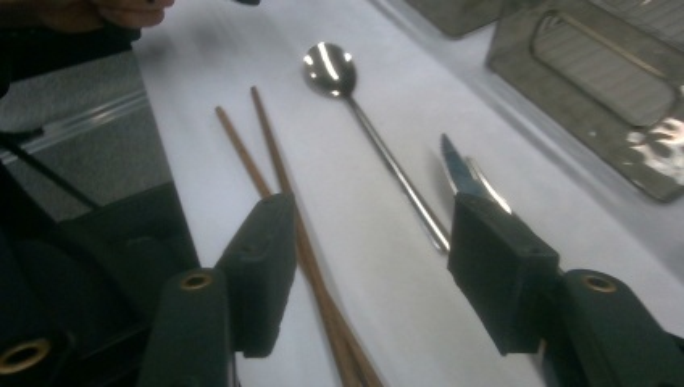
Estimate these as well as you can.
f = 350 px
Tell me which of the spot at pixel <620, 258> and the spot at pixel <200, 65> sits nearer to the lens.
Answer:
The spot at pixel <620, 258>.
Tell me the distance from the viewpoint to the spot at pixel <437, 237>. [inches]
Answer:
7.8 in.
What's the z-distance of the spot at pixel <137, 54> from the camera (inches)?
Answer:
11.7 in.
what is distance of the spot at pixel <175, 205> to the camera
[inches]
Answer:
14.2 in.
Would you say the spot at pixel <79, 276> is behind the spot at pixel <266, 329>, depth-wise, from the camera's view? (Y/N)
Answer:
Y.
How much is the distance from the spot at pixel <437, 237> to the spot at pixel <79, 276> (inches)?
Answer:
10.1 in.
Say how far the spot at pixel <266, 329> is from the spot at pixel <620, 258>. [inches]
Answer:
7.8 in.
